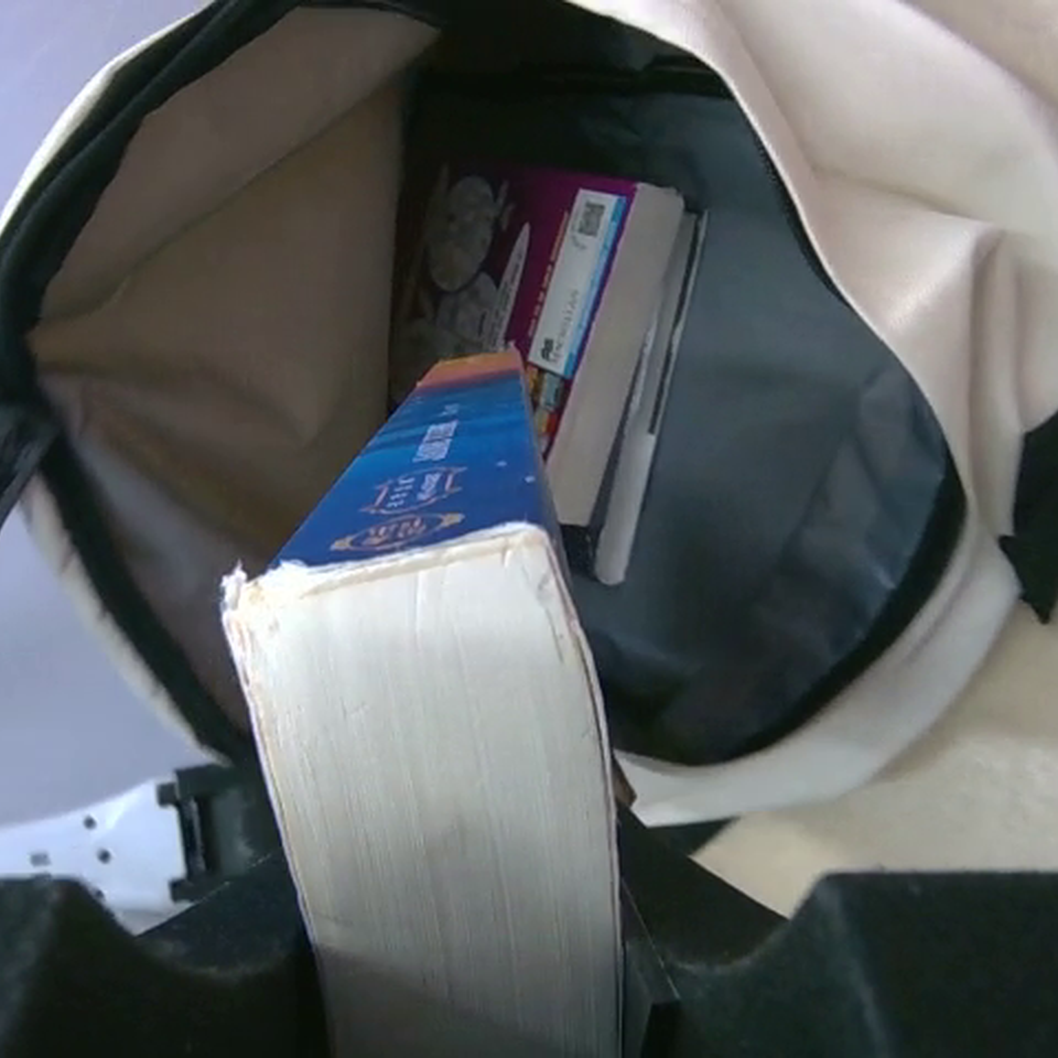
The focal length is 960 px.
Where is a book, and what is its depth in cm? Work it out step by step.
Pixel: (408, 644)
Opposite edges: (264, 769), (599, 690)
Size in the image = √((599 − 264)² + (769 − 690)²) = 344 px
Actual size ≈ 2.6 cm
Depth = focal length × actual size ÷ size in the image = 960 × 2.6 ÷ 344 = 7.3 cm
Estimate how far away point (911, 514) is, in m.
0.270
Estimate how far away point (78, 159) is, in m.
0.213
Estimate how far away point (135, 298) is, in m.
0.271
